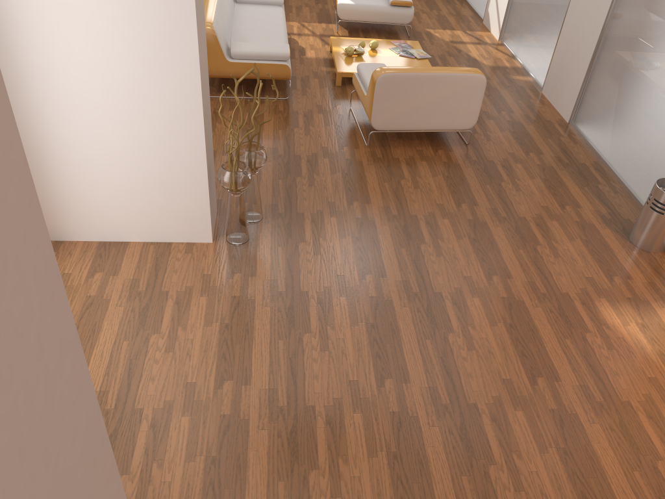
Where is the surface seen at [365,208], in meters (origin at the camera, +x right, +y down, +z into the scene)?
(0.23, -0.29, 4.10)

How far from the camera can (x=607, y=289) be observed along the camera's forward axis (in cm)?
360

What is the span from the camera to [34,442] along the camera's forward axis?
3.12 feet

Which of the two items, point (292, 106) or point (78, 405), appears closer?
point (78, 405)

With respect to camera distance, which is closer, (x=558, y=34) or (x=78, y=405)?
(x=78, y=405)

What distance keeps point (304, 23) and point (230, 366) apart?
5.46 meters

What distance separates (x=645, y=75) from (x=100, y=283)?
4134mm

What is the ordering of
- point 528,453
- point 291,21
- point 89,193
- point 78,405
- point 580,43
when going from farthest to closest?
point 291,21
point 580,43
point 89,193
point 528,453
point 78,405

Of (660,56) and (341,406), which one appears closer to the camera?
(341,406)

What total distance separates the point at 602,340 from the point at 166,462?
94.3 inches

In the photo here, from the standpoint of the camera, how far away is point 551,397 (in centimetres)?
290

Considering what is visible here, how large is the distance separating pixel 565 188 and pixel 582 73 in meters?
1.39

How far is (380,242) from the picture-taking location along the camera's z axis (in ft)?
12.5

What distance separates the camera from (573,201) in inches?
172

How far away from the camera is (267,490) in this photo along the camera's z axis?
241 centimetres

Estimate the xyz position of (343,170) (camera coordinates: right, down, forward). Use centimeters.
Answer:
(9, -61, 448)

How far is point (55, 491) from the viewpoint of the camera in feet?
3.43

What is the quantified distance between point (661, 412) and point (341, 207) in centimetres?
228

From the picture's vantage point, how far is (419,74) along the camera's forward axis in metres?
4.43

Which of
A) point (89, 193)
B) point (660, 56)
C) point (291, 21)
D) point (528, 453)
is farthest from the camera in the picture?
point (291, 21)

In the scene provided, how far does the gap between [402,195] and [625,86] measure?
206 centimetres

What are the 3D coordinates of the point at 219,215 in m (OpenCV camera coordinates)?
(-0.77, -0.23, 3.90)

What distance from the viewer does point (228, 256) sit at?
3.57 m
